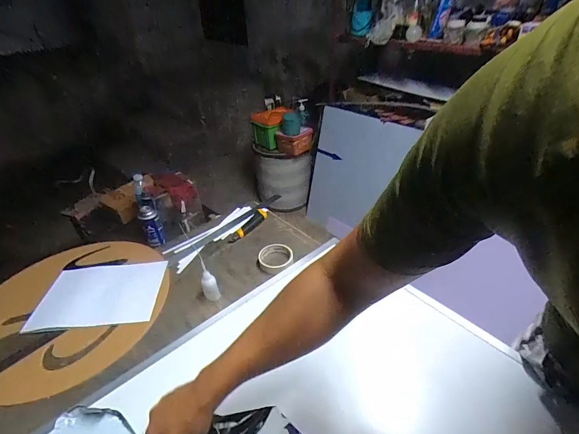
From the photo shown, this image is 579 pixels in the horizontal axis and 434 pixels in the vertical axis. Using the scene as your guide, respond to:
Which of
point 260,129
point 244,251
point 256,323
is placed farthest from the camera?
point 260,129

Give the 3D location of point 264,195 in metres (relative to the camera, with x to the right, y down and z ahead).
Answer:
(-0.170, -0.143, 2.140)

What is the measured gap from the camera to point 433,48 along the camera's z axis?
1408 millimetres

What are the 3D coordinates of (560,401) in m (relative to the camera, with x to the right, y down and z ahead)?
(0.422, 0.288, 0.501)

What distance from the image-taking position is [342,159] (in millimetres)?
1968

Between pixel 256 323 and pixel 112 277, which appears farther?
pixel 112 277

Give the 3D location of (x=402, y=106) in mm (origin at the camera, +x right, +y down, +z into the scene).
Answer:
(588, -573, 1673)

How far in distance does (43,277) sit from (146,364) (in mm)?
472

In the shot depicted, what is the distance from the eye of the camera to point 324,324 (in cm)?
40.0

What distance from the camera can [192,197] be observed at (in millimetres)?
1091

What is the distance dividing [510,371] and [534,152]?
1.855ft

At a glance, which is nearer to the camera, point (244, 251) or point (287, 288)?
point (287, 288)

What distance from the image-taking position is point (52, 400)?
0.583 metres

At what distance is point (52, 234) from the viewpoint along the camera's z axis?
142.9cm

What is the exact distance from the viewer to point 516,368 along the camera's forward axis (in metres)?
0.582

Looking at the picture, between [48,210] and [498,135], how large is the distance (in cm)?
163.4

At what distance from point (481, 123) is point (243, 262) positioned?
2.322 ft

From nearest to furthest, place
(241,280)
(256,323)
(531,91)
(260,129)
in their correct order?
(531,91) → (256,323) → (241,280) → (260,129)

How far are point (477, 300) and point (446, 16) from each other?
4.100 ft

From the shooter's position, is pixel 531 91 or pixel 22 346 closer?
pixel 531 91

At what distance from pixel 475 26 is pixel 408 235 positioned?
1440mm

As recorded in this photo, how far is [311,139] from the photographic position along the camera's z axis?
2054 millimetres

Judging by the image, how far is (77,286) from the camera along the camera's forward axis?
0.793m
